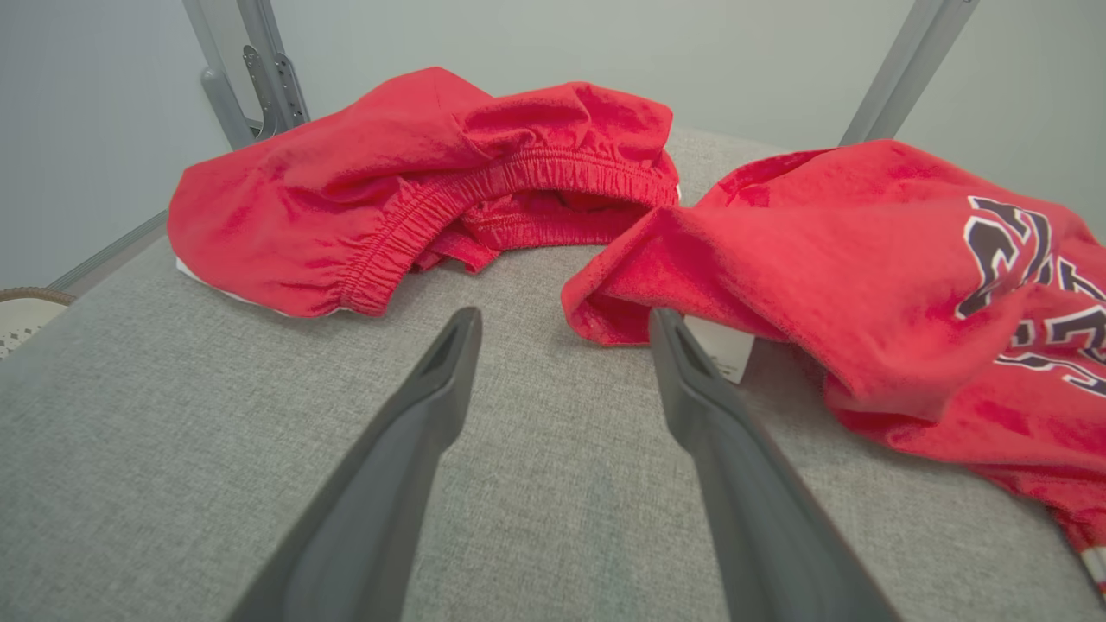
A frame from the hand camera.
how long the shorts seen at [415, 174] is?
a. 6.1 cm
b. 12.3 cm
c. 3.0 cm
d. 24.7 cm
d.
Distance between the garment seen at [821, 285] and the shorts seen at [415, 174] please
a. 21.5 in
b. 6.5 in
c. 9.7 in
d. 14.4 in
b.
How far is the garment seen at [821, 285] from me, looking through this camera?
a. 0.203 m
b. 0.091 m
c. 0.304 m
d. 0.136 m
d.
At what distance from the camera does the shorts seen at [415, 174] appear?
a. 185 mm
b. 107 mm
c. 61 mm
a.
